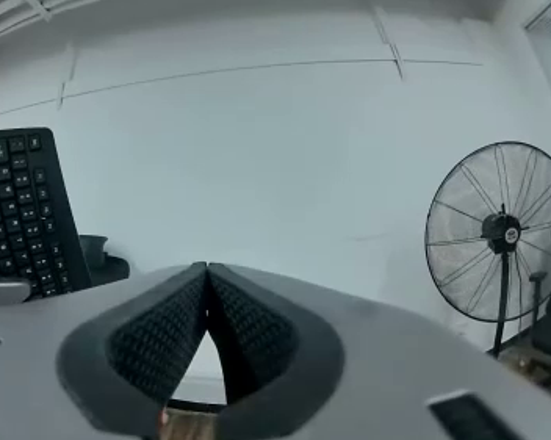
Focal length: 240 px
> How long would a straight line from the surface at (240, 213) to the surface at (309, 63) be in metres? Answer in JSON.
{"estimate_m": 1.04}
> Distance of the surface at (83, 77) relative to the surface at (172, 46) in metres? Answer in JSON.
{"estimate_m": 0.75}
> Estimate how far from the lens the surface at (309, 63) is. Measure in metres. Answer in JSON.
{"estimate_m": 1.33}
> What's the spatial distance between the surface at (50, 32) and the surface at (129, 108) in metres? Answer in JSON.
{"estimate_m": 1.42}
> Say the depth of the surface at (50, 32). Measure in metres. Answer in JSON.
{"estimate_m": 1.05}
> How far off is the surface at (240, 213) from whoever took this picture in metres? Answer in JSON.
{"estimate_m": 1.30}
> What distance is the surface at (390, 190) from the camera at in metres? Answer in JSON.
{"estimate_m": 1.41}
